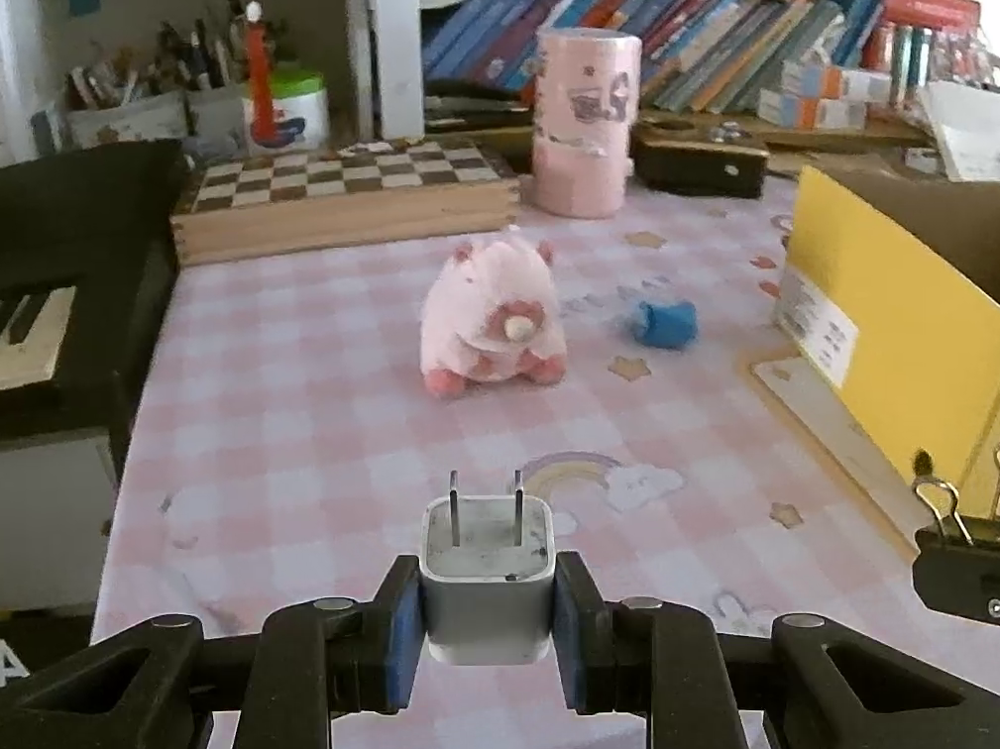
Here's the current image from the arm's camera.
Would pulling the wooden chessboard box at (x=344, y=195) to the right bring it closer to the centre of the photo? Yes.
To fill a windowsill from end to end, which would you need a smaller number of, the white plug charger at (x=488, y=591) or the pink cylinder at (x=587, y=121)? The pink cylinder.
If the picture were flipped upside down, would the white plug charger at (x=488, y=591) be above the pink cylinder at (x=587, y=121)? Yes.
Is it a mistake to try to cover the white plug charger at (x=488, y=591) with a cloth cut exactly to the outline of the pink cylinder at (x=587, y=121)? No.
